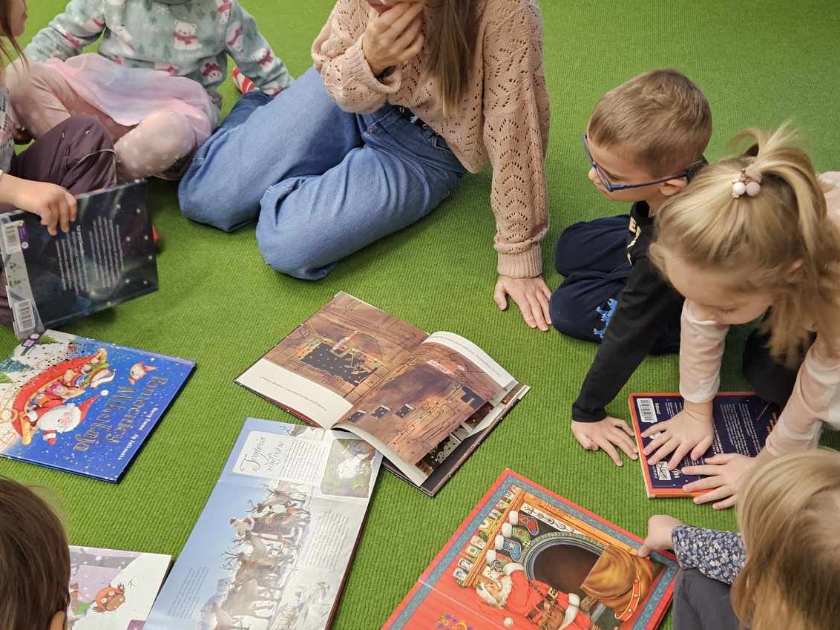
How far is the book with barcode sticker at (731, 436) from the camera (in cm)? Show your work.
Edge pixels: (631, 414), (778, 414)
Real span ≈ 26.8 cm
Apparent span = 778 - 631 = 147 px
Focal length ≈ 940 px
Depth = focal length * real span / apparent span = 940 * 26.8 / 147 = 171.4 cm
